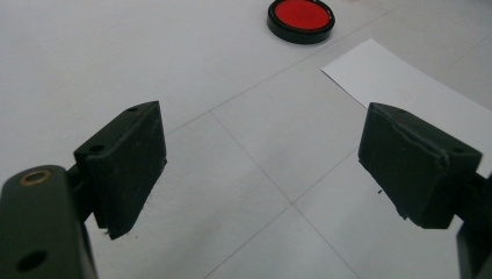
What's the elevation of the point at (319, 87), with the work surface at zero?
It's 0.000 m up.
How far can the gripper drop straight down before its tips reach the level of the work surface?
The tips are 0.066 m up.
